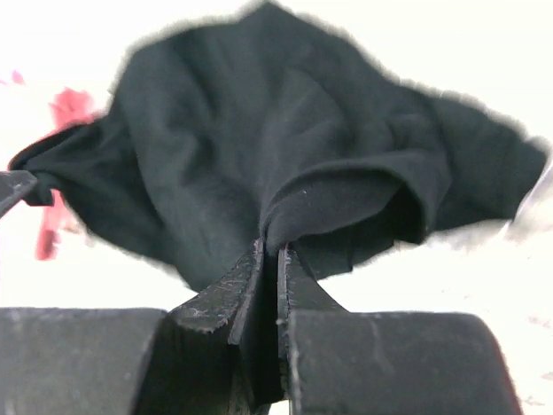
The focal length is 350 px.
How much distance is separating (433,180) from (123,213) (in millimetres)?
240

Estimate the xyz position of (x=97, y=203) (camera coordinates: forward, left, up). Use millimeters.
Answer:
(291, 148, 3)

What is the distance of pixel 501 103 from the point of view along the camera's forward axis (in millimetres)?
272

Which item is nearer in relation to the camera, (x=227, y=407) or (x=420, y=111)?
(x=227, y=407)

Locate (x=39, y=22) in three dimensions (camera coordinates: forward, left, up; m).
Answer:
(0.596, 0.403, 0.315)

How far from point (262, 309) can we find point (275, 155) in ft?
0.565

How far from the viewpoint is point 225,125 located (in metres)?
0.299

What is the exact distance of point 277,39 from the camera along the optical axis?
0.317 metres

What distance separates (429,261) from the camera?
29.0 cm

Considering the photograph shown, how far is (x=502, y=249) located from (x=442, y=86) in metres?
0.143

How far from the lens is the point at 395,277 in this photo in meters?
0.301

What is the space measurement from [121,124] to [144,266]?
7.71 inches

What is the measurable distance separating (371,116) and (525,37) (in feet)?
0.447

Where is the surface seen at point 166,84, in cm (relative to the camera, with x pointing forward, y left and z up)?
(30.8, 9.7, 10.8)

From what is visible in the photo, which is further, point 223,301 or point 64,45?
point 64,45

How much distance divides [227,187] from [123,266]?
0.868ft

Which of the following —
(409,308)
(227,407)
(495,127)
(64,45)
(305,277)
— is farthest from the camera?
(64,45)

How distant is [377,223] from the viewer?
236 millimetres

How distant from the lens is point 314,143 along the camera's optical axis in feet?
0.822

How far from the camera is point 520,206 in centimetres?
25.6

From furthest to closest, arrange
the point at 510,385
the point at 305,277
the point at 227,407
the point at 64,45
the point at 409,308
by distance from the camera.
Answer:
the point at 64,45
the point at 409,308
the point at 305,277
the point at 227,407
the point at 510,385

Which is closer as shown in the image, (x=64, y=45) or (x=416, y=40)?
(x=416, y=40)

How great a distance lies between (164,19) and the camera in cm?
45.6
